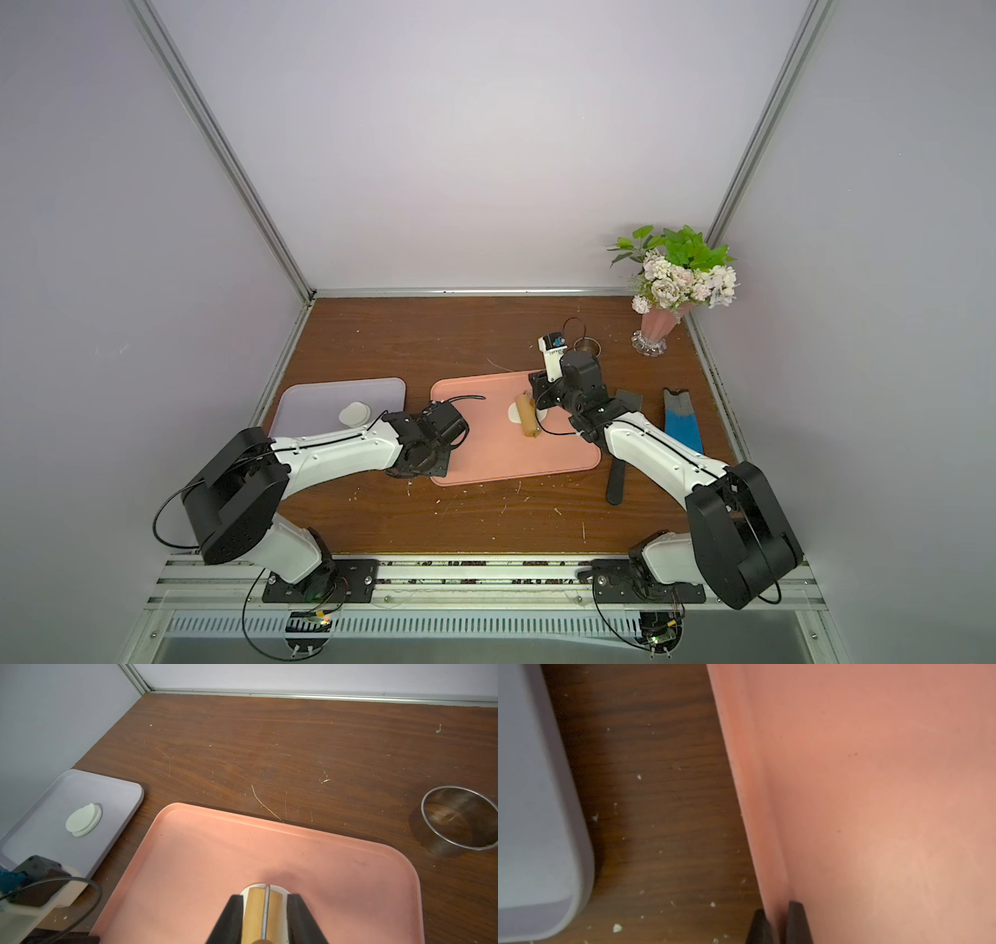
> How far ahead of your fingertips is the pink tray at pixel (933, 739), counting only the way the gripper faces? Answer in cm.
Something like 1.6 centimeters.
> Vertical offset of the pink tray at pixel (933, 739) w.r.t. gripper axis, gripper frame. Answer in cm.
6.1 centimeters up.
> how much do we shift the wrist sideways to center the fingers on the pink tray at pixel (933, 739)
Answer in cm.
Probably 6.1 centimeters right.
